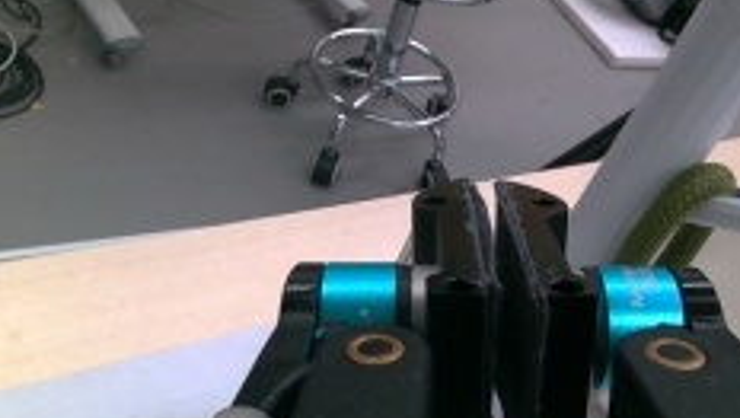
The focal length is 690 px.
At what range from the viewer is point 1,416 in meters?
0.280

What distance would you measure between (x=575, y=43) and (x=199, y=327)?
1.899 meters

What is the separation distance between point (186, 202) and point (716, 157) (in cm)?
91.3

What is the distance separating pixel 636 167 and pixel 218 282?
0.254m

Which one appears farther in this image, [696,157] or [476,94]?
[476,94]

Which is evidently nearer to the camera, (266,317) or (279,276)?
(266,317)

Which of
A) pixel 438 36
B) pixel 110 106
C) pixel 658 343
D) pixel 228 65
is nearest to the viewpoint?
pixel 658 343

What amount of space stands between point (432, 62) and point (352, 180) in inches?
13.46

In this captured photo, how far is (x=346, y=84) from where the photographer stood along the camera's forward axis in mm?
1522

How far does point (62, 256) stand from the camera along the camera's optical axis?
0.359 m

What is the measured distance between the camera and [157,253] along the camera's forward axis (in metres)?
0.373

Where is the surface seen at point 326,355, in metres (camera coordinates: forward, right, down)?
(0.071, -0.004, 0.015)

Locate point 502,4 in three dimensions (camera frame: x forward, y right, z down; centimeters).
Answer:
(205.9, 40.0, -61.3)

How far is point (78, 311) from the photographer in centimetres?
33.6

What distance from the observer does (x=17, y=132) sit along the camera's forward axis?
1268mm

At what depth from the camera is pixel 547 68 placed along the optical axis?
6.122 ft

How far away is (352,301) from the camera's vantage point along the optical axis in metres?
0.086
